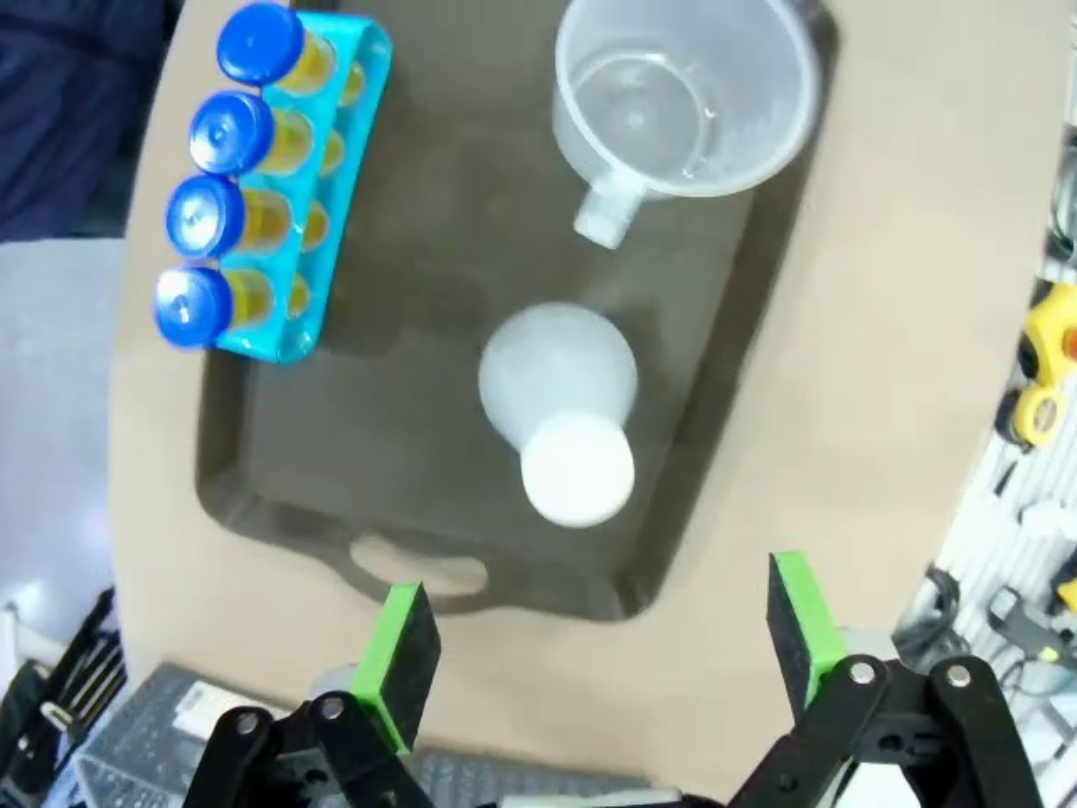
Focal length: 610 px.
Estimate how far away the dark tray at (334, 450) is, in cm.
33.0
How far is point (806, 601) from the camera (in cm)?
11.4
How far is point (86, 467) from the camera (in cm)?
132.2
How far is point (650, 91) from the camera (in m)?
0.291
